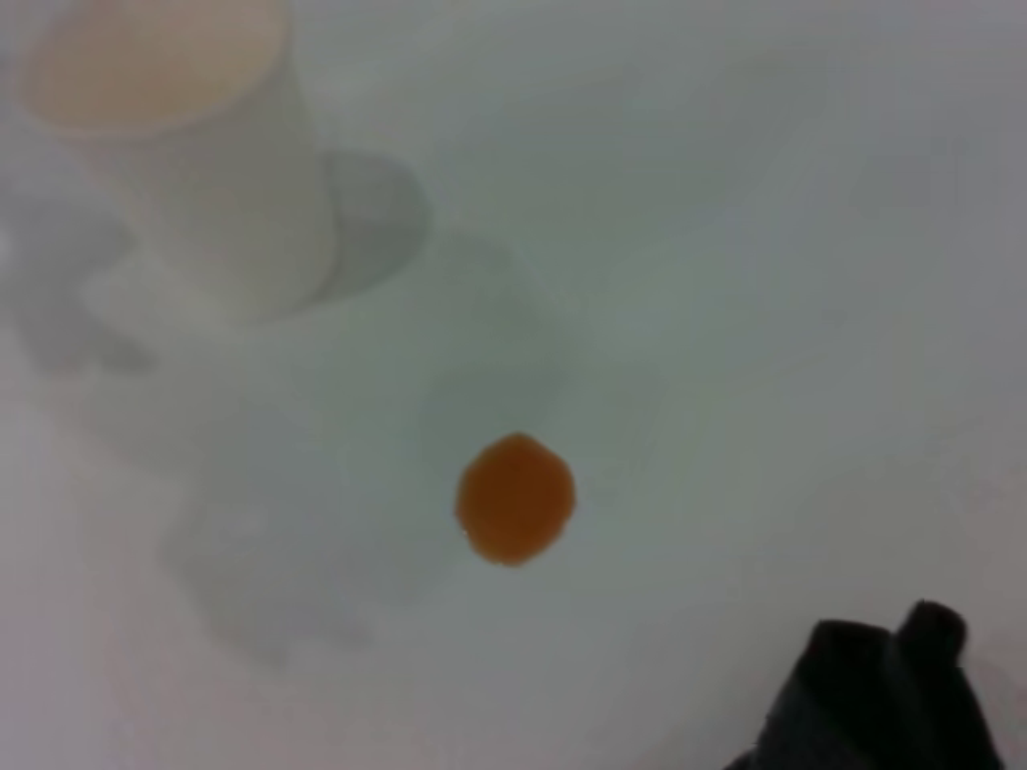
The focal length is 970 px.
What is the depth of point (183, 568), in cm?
26.3
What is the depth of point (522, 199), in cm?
32.8
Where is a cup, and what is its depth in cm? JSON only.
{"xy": [178, 145], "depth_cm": 24.6}
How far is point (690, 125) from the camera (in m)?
0.338
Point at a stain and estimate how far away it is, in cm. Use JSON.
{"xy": [514, 499], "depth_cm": 26.2}
